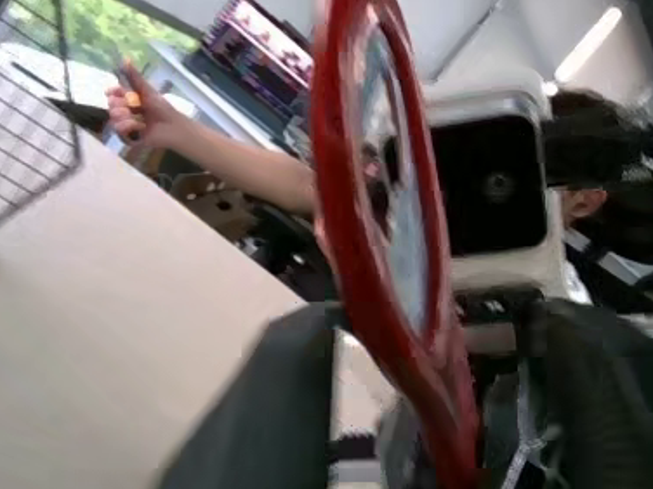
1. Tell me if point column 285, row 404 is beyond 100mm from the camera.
no
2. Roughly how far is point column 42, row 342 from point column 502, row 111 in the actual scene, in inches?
10.9in
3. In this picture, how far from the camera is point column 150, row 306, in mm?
445mm
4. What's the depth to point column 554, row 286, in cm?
17.5cm
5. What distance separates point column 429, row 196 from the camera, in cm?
11.4cm
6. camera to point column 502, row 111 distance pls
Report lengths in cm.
16.4cm
